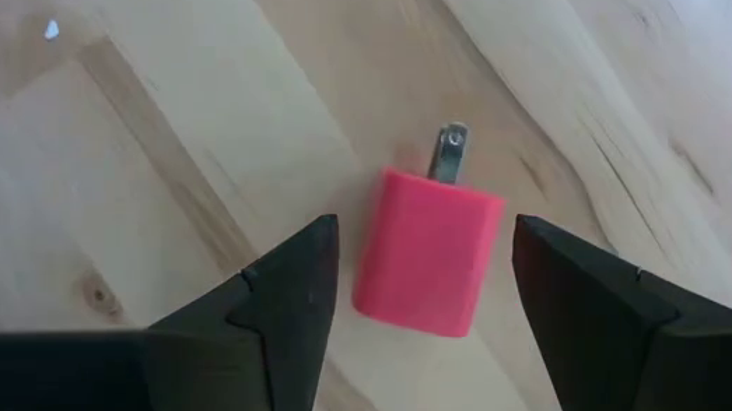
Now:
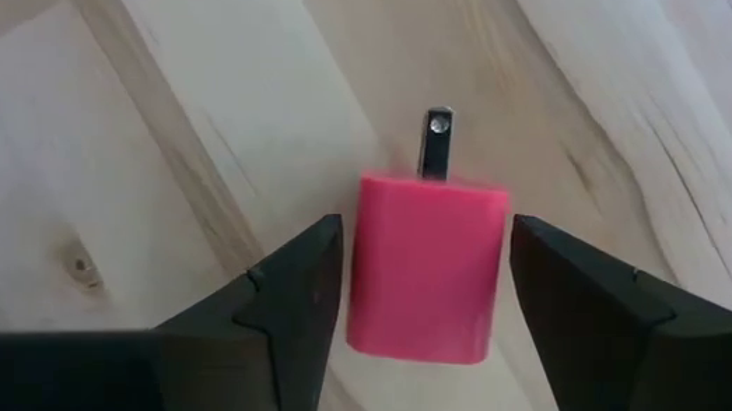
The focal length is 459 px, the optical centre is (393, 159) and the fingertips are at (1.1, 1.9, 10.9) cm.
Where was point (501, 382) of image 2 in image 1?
[477, 352]
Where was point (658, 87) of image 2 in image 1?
[591, 100]
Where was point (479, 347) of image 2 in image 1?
[465, 322]
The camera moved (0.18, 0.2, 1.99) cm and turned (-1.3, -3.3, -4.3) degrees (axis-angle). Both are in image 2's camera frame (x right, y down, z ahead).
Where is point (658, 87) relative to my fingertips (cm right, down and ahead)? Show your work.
Same point in image 1: (591, 100)
Lens distortion: small
With the camera's turn undone = (591, 100) rotated by (1.3, 3.3, 4.3) degrees = (628, 104)
Disparity in x = 628 - 658 = -30 px
Pixels from centre = 628 - 393 = 235 px
Depth = (focal length * move right - pixels from centre * move ahead) / disparity = (459 * 0.18 - 235 * 1.99) / (-30) = (82.62 - 467.65) / (-30) = -385.03 / (-30) = 12.8 cm
Right of the camera = (x - centre x) * depth / focal length = (658 - 393) * 12.8 / 459 = 7.4 cm
Down from the camera = (y - centre y) * depth / focal length = (87 - 159) * 12.8 / 459 = -2.0 cm
From the fingertips = (right, down, depth) - fingertips = (7.4, -2.0, 12.8) - (1.1, 1.9, 10.9) = (6.3, -3.9, 1.9) cm
Between the fingers? no
